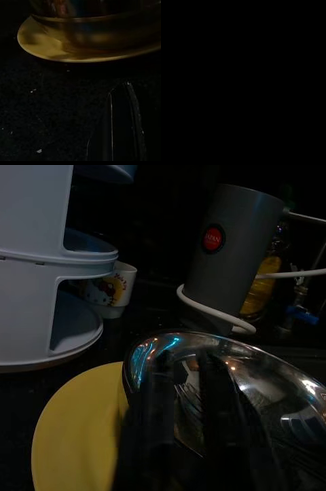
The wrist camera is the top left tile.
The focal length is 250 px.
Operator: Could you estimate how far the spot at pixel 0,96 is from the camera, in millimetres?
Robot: 207 mm or so.
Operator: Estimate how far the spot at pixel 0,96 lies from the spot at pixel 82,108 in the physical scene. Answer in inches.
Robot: Approximately 2.9 in.
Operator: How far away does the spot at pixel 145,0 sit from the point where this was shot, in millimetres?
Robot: Somewhere near 170 mm.
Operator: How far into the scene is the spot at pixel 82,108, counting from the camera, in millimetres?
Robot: Somewhere near 174 mm.
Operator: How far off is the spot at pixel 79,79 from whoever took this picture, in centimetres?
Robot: Estimated at 19.8 cm.
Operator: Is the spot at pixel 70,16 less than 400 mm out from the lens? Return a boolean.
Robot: true
